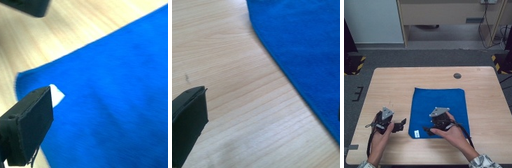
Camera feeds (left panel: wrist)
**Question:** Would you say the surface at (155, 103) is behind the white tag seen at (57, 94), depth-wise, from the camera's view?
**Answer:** no

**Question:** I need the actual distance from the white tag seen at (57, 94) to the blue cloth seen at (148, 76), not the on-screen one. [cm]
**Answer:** 9.6 centimetres

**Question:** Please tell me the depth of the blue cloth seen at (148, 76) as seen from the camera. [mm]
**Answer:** 152 millimetres

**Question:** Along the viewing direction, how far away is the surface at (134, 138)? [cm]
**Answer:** 12.4 centimetres

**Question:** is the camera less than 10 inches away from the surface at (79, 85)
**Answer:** yes

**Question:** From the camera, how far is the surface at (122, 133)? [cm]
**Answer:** 12.7 centimetres

